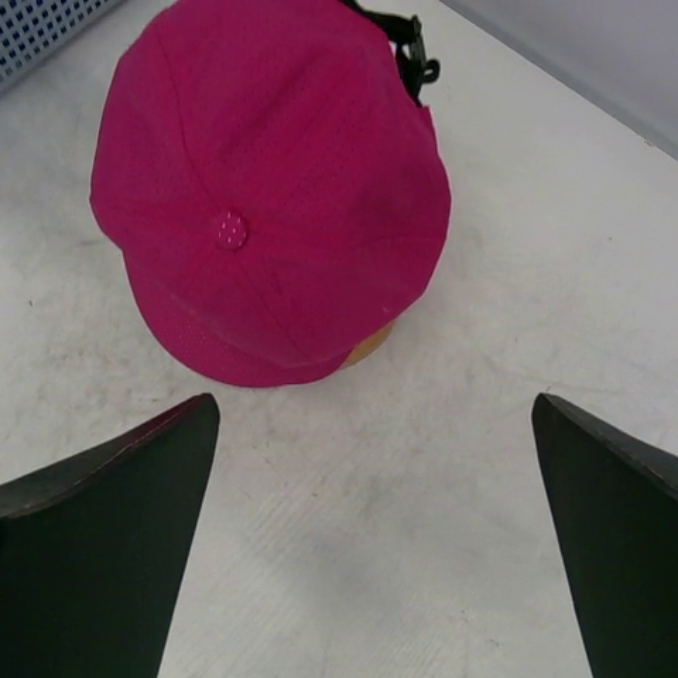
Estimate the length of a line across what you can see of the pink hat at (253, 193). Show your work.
Real span ≈ 16.9 cm
Edges: (92, 193), (449, 193)
Span in the image = 449 - 92 = 357 px
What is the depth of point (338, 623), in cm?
37.1
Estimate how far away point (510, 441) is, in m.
0.417
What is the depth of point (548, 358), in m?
0.440
